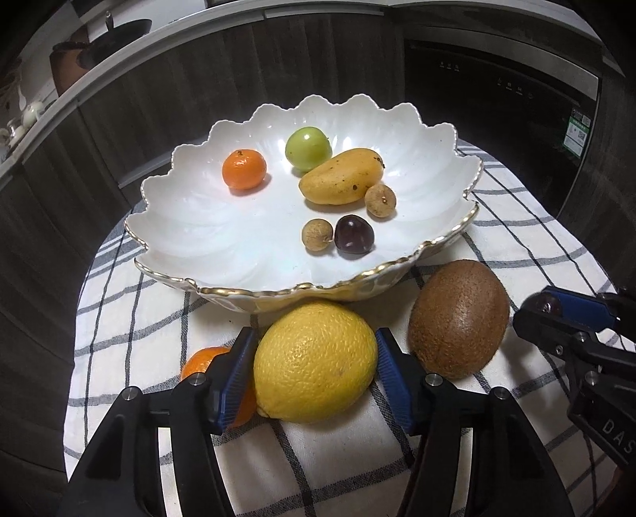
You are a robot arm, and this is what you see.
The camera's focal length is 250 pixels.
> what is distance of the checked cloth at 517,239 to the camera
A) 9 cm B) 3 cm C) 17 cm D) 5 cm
C
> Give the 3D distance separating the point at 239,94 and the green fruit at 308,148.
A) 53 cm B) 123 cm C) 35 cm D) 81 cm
A
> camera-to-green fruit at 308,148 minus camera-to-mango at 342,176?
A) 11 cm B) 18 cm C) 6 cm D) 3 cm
D
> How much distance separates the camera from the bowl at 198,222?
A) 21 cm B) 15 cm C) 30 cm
A
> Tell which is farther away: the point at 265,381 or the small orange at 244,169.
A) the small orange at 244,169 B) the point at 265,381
A
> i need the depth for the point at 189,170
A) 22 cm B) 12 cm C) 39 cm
A
